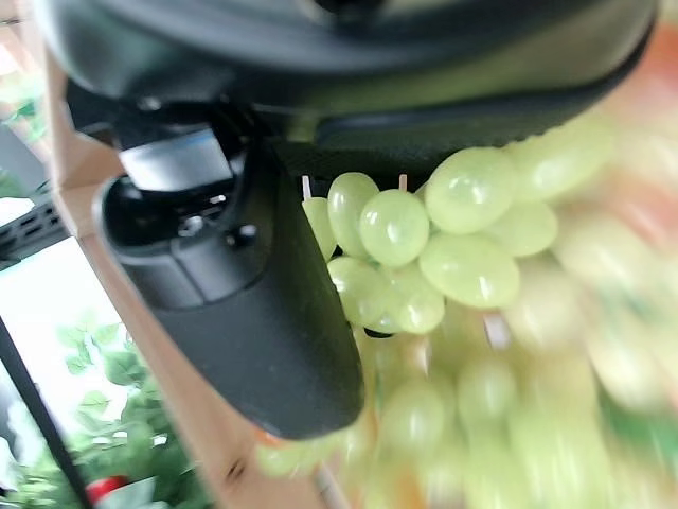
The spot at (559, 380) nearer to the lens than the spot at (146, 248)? no
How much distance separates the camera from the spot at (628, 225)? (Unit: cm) 9 cm
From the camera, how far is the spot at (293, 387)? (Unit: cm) 7 cm
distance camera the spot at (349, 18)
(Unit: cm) 4 cm
